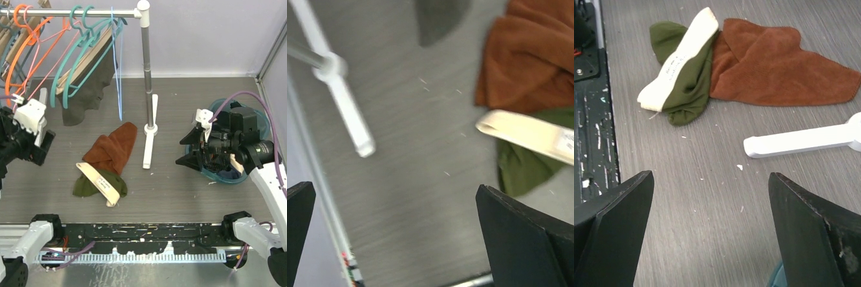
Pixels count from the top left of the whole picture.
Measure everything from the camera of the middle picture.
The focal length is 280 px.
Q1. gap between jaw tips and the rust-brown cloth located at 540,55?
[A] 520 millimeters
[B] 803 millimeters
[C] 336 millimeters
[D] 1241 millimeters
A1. [C]

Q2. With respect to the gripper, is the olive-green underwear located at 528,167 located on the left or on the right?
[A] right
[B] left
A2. [A]

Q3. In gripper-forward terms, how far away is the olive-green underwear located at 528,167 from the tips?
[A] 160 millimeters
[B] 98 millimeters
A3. [A]

